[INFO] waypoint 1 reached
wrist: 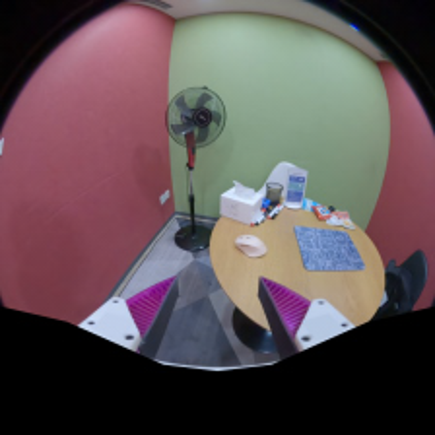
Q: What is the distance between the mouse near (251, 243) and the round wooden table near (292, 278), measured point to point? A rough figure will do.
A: 172 millimeters
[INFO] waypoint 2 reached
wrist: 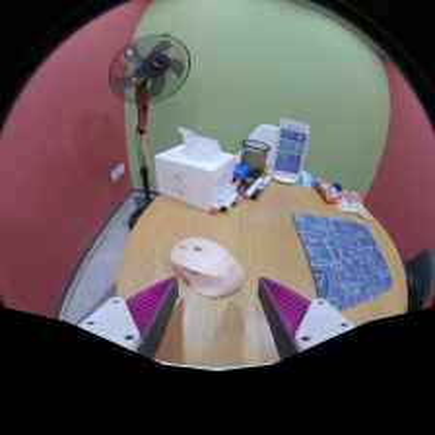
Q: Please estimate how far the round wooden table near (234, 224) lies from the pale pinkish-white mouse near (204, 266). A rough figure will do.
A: 144 millimeters
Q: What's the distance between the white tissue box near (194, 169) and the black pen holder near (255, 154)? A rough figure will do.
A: 224 millimeters
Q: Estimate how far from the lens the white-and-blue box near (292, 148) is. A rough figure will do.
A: 443 millimeters
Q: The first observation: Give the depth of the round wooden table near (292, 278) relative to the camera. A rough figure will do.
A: 450 millimeters
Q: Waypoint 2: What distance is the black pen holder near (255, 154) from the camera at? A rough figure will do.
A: 449 millimeters
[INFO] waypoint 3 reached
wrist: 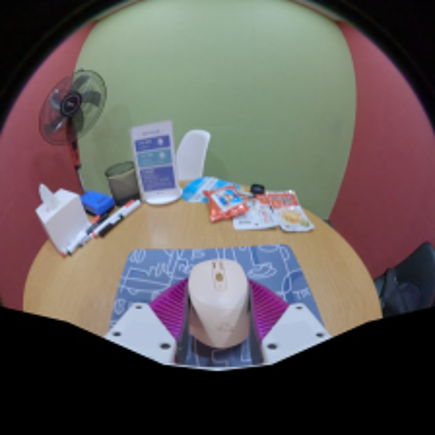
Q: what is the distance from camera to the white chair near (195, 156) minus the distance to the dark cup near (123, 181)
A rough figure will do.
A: 425 millimeters
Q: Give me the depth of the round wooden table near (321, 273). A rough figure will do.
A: 252 millimeters
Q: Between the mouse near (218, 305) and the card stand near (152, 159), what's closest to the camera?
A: the mouse
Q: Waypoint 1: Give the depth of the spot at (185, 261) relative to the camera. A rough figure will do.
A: 1457 millimeters
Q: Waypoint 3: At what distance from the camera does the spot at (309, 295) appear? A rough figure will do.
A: 214 millimeters
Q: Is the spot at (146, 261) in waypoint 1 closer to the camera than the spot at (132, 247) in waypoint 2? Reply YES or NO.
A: NO
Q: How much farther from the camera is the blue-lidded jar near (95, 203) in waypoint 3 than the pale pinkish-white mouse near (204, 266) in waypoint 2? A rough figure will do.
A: 142 millimeters
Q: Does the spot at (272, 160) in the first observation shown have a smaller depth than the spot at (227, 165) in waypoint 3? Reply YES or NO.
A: NO
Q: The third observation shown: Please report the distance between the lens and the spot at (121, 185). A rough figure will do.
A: 374 millimeters
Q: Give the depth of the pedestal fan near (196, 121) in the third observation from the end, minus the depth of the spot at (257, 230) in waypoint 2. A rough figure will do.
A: 615 millimeters
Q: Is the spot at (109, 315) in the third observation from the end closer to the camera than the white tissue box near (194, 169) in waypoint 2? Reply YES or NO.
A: YES
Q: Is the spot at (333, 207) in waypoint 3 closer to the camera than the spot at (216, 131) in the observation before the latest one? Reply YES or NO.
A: NO
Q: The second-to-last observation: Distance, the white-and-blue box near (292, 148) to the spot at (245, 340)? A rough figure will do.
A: 489 millimeters
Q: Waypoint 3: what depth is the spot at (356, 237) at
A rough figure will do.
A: 1064 millimeters
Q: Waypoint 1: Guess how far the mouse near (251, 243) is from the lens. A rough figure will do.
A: 528 millimeters
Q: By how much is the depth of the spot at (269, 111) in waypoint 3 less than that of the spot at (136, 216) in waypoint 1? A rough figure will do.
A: 383 millimeters
